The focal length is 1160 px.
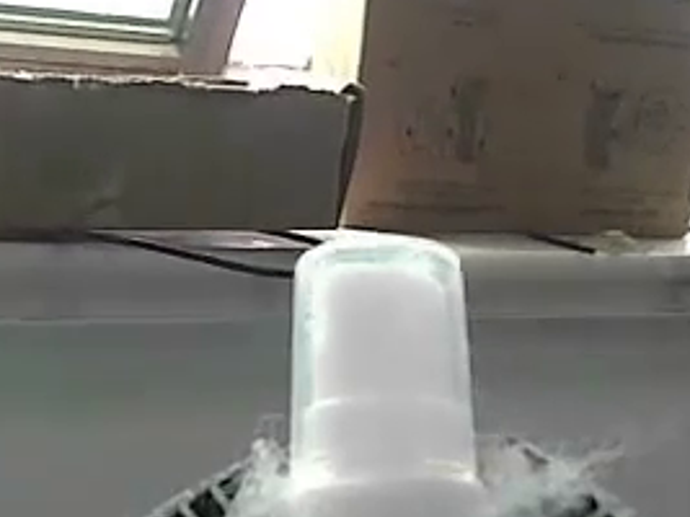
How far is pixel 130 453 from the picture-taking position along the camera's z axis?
1.492 feet

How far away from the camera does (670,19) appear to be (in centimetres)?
57.9

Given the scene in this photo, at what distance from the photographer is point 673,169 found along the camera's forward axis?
59.2cm

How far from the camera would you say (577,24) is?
0.560m

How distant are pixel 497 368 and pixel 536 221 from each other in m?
0.078

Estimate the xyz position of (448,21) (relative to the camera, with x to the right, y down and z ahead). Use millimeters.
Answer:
(47, -107, 535)

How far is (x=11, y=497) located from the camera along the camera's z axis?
0.439 metres

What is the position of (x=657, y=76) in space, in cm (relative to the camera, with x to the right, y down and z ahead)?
(15.4, -9.0, 58.2)

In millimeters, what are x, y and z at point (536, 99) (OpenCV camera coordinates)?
(91, -75, 559)

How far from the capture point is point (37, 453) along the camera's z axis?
17.33 inches

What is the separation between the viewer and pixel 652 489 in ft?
1.915

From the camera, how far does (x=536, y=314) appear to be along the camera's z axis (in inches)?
20.68

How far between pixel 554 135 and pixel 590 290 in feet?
0.267

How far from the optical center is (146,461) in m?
0.456
